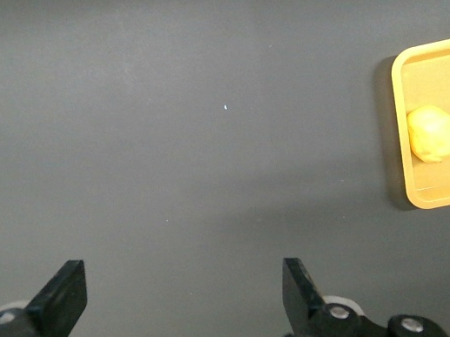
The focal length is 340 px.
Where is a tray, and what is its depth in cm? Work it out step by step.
Location: (436, 73)
Endpoints: (436, 43), (436, 206)
Size in the image = 206 - 43 = 163 px
Real size: about 25.8 cm
Distance from the camera = focal length * real size / size in the image = 340 * 25.8 / 163 = 53.8 cm
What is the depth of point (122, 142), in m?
0.557
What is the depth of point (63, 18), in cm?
53.3
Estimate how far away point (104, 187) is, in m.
0.567
